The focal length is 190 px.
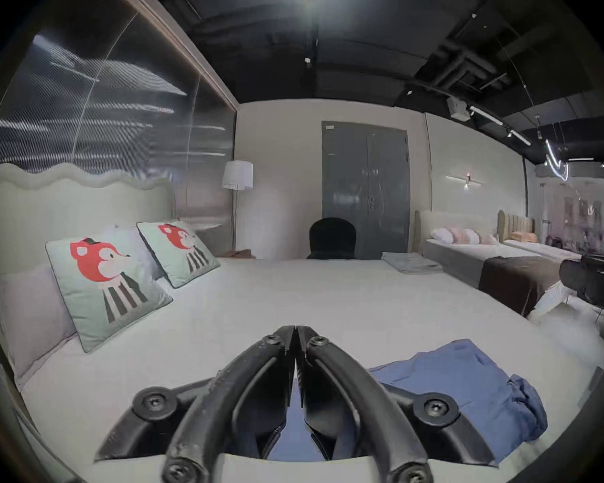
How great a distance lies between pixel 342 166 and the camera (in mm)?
2690

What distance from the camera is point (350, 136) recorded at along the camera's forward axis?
8.583 ft

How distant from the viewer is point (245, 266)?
1.145 m

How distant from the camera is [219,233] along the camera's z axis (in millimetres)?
2320

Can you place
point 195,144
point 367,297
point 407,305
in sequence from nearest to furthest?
point 407,305 < point 367,297 < point 195,144

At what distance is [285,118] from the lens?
259.0cm

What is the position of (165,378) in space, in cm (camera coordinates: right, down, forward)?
(-28.8, 28.8, 26.5)

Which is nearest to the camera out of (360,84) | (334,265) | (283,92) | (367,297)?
(367,297)

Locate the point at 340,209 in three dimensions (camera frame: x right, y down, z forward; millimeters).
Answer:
(562, -482, 2782)

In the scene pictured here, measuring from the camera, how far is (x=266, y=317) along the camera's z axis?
0.568 metres

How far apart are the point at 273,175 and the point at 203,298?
236.3cm

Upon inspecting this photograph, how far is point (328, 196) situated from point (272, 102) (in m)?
1.812

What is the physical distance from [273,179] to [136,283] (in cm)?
247.3

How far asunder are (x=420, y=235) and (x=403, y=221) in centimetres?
35.2

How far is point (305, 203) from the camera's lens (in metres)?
2.763

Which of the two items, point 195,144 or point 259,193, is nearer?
point 195,144

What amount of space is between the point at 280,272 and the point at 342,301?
450 mm

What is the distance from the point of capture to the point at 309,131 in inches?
103.10

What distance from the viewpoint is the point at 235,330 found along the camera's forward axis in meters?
0.489

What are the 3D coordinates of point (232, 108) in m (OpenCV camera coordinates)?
(-1.084, -2.108, 2.435)

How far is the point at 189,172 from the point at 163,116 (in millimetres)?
632

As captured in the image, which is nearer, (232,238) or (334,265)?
(334,265)
